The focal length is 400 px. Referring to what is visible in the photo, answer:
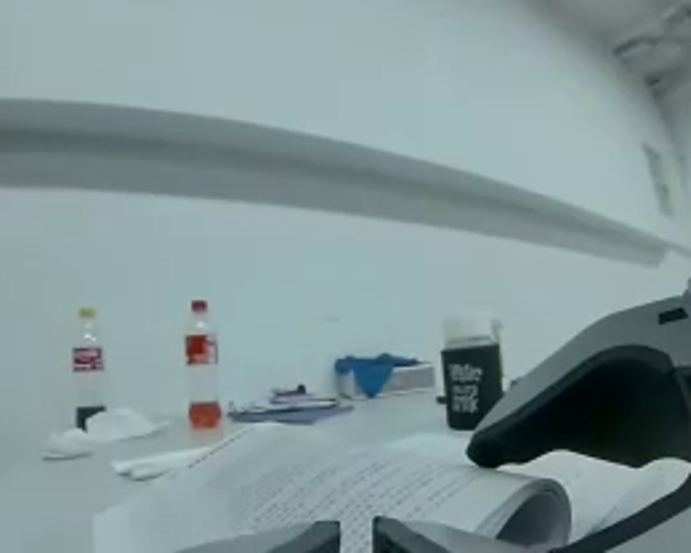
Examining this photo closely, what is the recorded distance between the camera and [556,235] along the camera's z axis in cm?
175.9

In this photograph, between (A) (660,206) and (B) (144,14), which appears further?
(A) (660,206)

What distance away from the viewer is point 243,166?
3.549 ft

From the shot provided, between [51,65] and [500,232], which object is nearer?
[51,65]

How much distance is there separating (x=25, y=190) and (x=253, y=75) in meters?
0.632

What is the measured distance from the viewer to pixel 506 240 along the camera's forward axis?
1560mm

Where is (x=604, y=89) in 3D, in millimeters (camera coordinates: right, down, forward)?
(1596, -1206, 2174)

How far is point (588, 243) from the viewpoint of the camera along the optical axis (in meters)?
1.902

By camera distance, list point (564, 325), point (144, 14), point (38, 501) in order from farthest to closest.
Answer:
point (564, 325) > point (144, 14) > point (38, 501)

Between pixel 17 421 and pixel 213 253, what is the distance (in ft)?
1.986

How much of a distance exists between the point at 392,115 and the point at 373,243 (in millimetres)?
408

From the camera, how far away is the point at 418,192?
1.370 m

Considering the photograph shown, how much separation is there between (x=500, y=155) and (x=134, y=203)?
4.173ft

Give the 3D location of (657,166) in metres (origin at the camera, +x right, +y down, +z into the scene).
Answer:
(2.201, -0.836, 2.421)

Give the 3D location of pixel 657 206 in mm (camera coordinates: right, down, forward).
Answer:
(2081, -519, 2303)

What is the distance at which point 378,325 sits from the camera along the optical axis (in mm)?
1190

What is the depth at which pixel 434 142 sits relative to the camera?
1.302 m

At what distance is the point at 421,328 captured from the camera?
1.270 metres

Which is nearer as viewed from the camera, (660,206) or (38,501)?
(38,501)

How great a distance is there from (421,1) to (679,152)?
2.427 metres

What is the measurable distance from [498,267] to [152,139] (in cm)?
125.0

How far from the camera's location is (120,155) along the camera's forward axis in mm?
928

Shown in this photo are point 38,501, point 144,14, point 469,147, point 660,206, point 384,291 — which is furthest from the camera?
point 660,206
